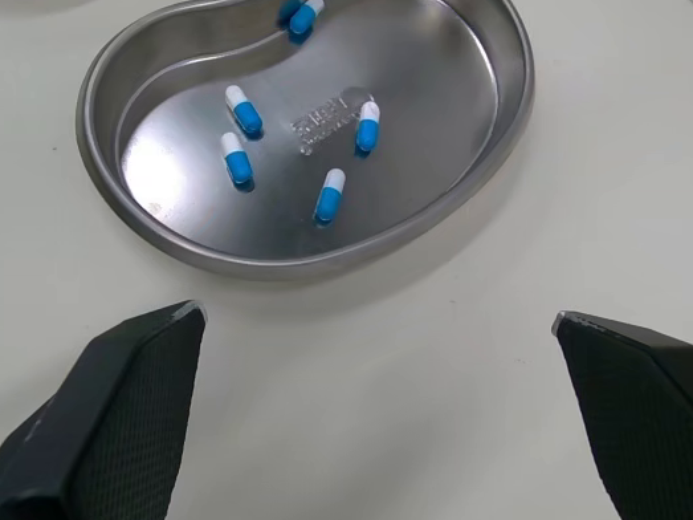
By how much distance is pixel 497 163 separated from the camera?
18.4 centimetres

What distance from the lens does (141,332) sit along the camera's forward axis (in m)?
0.078

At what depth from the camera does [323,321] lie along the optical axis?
17.6 cm

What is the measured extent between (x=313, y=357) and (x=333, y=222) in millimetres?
52

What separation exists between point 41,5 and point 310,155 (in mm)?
118

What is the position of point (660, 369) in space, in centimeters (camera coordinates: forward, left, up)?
(7.0, -4.3, -1.5)

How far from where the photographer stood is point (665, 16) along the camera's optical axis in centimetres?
27.1

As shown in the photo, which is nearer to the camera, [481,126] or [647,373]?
[647,373]

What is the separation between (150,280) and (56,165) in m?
0.055

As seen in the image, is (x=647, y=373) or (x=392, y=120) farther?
(x=392, y=120)

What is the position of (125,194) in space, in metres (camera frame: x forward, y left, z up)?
(0.162, 0.069, 0.020)

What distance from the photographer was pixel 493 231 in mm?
201

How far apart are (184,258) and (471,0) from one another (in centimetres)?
16.9

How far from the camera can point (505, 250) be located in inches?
7.81

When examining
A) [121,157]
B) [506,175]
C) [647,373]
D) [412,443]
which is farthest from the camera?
[506,175]

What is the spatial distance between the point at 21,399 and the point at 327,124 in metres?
0.144

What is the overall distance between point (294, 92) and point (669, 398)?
17.8 cm

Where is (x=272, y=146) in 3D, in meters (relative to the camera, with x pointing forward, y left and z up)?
(0.201, 0.029, 0.043)

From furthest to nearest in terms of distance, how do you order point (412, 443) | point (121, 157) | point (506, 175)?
point (506, 175)
point (121, 157)
point (412, 443)

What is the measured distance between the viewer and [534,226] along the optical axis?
205mm

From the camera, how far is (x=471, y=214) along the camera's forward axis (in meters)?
0.202

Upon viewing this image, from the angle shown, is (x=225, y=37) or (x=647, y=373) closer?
(x=647, y=373)

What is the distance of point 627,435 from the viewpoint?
0.250 feet
